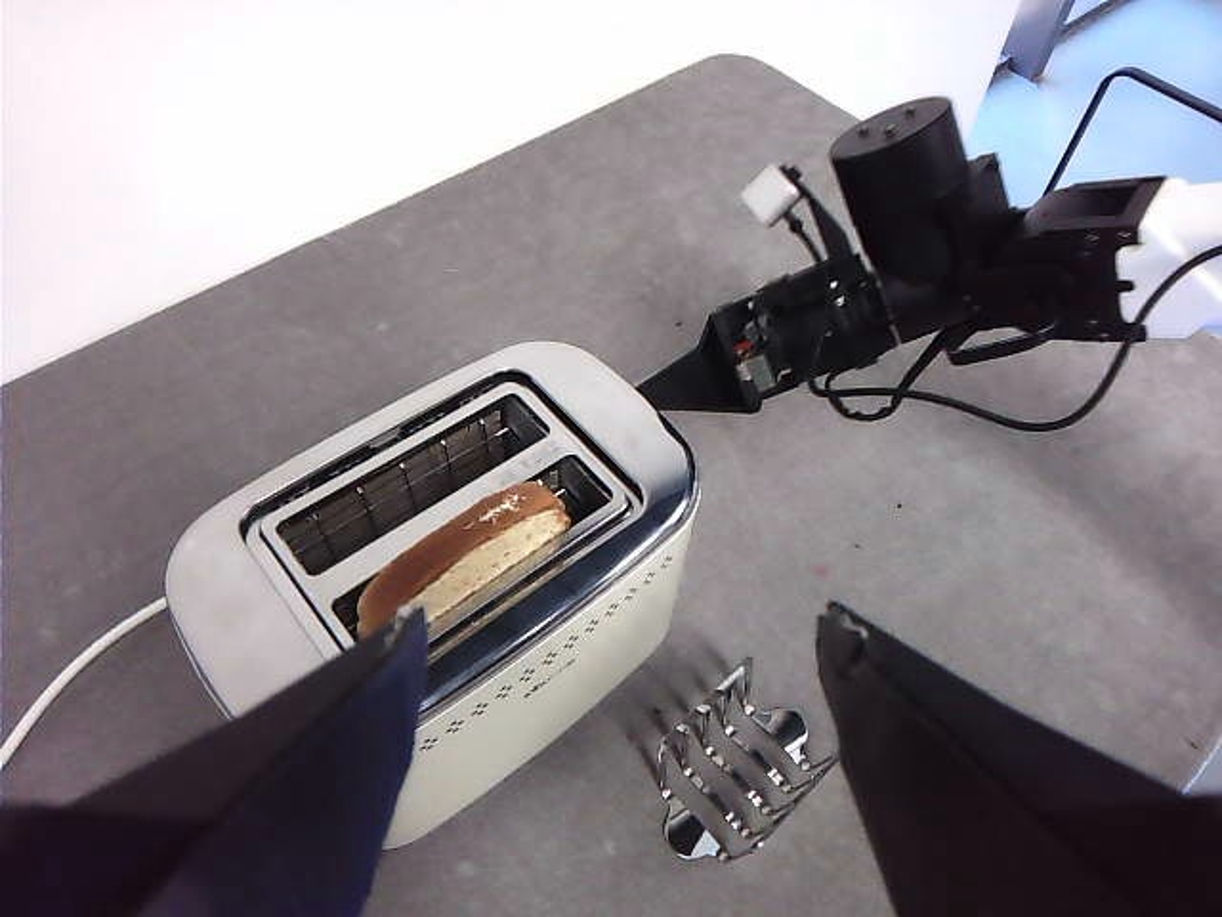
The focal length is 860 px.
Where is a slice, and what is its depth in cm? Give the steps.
Position in the image: (468, 554)
Opposite edges: (362, 633), (555, 496)
Apparent size = sqrt((555 - 362)**2 + (633 - 496)**2) = 237 px
Real size ~ 9.9 cm
Distance = focal length * real size / apparent size = 860 * 9.9 / 237 = 35.9 cm
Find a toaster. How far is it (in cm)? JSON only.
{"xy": [556, 652], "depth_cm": 42.0}
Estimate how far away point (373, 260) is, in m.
0.787
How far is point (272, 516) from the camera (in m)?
0.420
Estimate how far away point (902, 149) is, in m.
0.432
